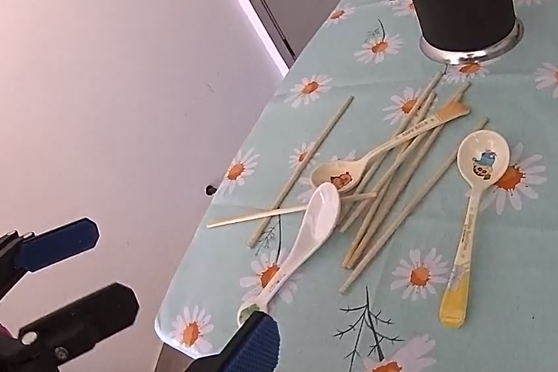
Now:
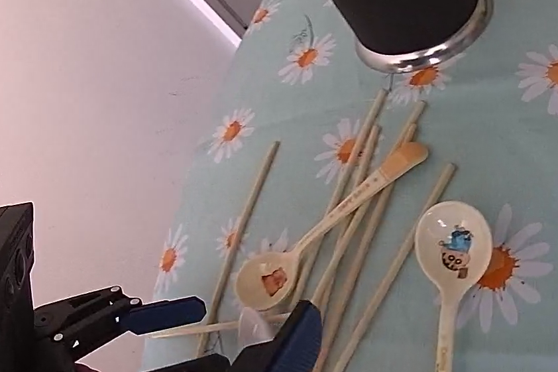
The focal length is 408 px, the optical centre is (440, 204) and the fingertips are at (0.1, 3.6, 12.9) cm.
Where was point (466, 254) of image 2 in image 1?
[490, 167]
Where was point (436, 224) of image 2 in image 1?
[474, 143]
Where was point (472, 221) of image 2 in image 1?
[498, 146]
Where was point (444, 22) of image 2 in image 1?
[491, 34]
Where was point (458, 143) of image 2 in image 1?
[490, 108]
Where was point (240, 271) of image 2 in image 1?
[311, 173]
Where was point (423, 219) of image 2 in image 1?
[466, 140]
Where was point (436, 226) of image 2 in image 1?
[474, 144]
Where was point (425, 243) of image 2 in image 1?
[465, 156]
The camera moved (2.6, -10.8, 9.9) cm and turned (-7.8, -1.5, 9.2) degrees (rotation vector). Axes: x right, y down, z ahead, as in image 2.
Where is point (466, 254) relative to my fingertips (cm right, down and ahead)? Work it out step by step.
In image 1: (490, 167)
Lens distortion: small
Without the rotation = (490, 167) rotated by (7.8, 1.5, -9.2) degrees = (491, 101)
Disparity in y = 101 - 254 = -153 px
Pixels from centre = 101 - 204 = -103 px
Depth = (focal length * move down - pixels from centre * move ahead) / disparity = (408 * (-10.8) - (-103) * 9.9) / (-153) = (-4406.4 - (-1019.7)) / (-153) = -3386.7 / (-153) = 22.1 cm
Right of the camera = (x - centre x) * depth / focal length = (466 - 440) * 22.1 / 408 = 1.4 cm
Down from the camera = (y - centre y) * depth / focal length = (254 - 204) * 22.1 / 408 = 2.7 cm
Offset = (right, down, depth) - fingertips = (1.4, 2.7, 22.1) - (0.1, 3.6, 12.9) = (1.3, -0.9, 9.2) cm
Is that point where the fingertips would close? no
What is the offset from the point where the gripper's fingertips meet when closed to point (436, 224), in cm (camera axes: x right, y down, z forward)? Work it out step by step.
In image 1: (474, 143)
Lens distortion: small
Without the rotation = (474, 143) rotated by (7.8, 1.5, -9.2) degrees = (471, 79)
Disparity in y = 79 - 224 = -145 px
Pixels from centre = 79 - 204 = -125 px
Depth = (focal length * move down - pixels from centre * move ahead) / disparity = (408 * (-10.8) - (-125) * 9.9) / (-145) = (-4406.4 - (-1237.5)) / (-145) = -3168.9 / (-145) = 21.9 cm
Right of the camera = (x - centre x) * depth / focal length = (436 - 440) * 21.9 / 408 = -0.2 cm
Down from the camera = (y - centre y) * depth / focal length = (224 - 204) * 21.9 / 408 = 1.1 cm
Offset = (right, down, depth) - fingertips = (-0.2, 1.1, 21.9) - (0.1, 3.6, 12.9) = (-0.3, -2.5, 9.0) cm
Is that point where the fingertips would close? no
